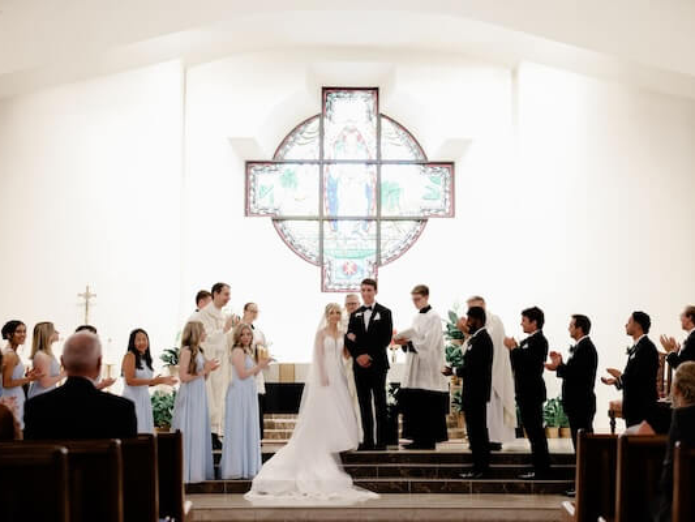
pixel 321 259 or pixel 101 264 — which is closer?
pixel 101 264

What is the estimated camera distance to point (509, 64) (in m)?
13.7

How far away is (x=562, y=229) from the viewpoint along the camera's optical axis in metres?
12.6

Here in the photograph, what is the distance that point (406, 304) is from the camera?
14.1 meters

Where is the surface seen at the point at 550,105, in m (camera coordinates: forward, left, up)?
(13.03, -2.67, 2.04)

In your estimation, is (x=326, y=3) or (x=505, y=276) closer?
(x=326, y=3)

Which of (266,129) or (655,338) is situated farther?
(266,129)

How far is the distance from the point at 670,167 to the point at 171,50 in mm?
6417

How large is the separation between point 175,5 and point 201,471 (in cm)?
529

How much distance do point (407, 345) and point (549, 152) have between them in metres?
4.35

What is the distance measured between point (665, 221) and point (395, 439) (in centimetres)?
430

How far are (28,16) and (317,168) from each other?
554 cm

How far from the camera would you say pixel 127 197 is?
12677mm

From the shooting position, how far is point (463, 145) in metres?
14.2

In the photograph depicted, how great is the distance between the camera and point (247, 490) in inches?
337

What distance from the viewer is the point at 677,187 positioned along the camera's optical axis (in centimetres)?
1163

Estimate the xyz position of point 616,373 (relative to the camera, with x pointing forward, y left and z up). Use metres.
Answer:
(7.81, -2.11, -0.89)

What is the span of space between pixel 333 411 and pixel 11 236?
4.92 metres

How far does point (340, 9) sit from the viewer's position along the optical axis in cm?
1187

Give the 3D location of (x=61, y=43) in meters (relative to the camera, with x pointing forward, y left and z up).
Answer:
(10.41, 2.99, 2.27)

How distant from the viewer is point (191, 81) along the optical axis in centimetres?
1381
